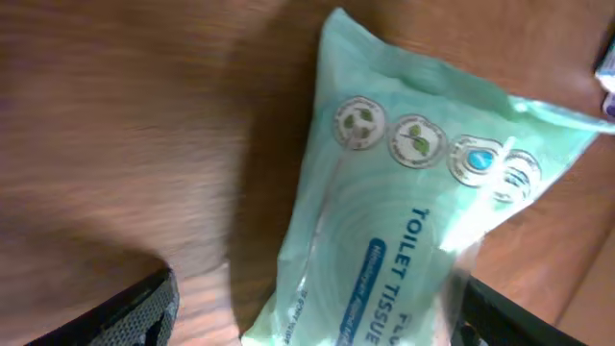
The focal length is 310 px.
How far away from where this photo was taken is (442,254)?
0.255 ft

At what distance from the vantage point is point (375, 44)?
94mm

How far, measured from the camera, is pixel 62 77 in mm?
66

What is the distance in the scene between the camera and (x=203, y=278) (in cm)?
10.3

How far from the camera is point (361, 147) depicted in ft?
0.27

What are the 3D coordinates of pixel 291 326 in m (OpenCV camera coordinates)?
(-0.004, 0.047, 0.095)

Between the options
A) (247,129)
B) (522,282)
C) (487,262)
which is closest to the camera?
(247,129)

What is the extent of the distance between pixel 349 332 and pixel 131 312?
0.181ft

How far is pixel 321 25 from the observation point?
0.09 meters

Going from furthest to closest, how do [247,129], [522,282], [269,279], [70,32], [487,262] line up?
[522,282] > [487,262] > [269,279] > [247,129] > [70,32]

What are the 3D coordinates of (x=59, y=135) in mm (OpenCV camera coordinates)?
(-55, -8, 69)

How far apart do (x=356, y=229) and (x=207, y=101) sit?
52 mm

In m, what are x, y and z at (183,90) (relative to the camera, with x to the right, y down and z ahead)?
(-0.031, -0.021, 0.079)

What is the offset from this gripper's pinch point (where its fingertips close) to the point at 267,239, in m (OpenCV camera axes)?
(-0.013, -0.010, 0.018)

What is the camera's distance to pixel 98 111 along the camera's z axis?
0.235 feet

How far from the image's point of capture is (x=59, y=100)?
67 mm

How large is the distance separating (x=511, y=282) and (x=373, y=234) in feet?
1.00

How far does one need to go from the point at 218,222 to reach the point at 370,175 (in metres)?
0.05

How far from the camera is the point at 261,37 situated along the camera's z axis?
3.36 inches

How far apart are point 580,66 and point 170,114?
260 millimetres

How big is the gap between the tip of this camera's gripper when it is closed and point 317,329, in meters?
0.01

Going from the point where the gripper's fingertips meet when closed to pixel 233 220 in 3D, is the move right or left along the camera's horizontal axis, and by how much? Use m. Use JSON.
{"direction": "left", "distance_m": 0.023}

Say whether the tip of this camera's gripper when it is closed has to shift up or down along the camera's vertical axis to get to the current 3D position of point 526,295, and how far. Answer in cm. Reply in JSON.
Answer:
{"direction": "down", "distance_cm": 10.9}

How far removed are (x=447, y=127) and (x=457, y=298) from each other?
0.148 feet

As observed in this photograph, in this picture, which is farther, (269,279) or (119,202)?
(269,279)

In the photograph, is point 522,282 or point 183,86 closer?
point 183,86
